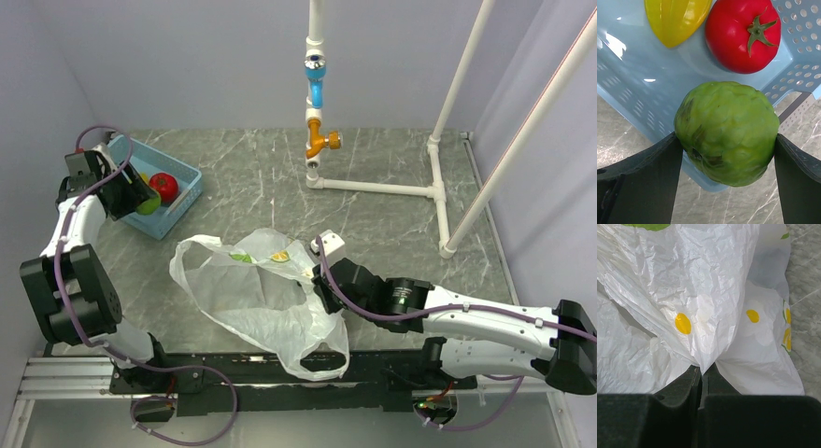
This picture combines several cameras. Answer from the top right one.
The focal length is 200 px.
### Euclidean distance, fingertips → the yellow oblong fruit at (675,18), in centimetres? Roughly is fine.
Something like 12 cm.

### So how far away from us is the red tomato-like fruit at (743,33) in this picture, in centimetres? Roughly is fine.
19 cm from the camera.

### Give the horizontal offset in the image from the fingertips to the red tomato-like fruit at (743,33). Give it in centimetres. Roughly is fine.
For the red tomato-like fruit at (743,33): 1 cm right.

